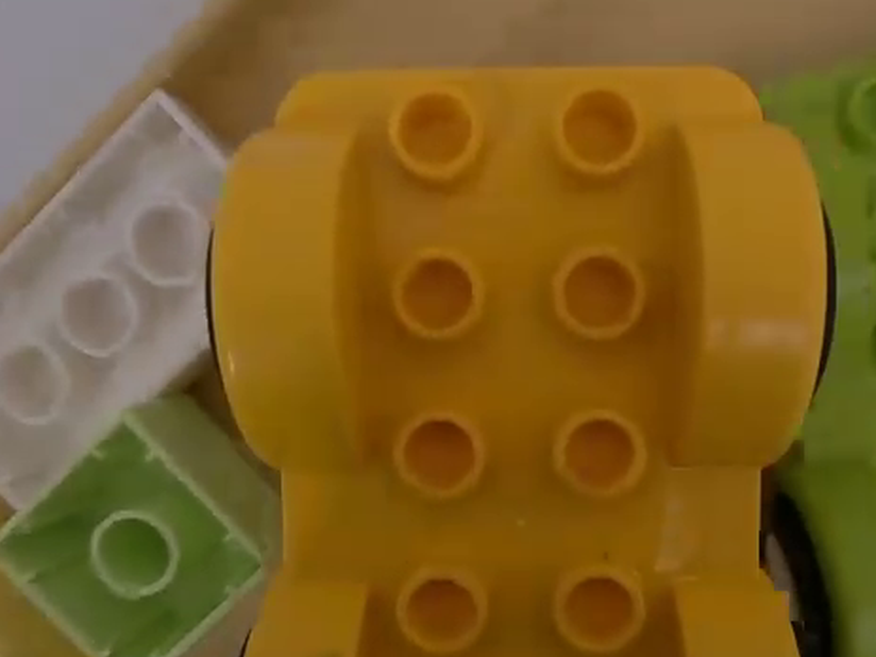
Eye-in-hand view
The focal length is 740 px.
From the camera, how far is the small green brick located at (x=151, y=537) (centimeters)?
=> About 11.4 cm.
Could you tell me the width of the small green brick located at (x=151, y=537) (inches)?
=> About 1.4 in.
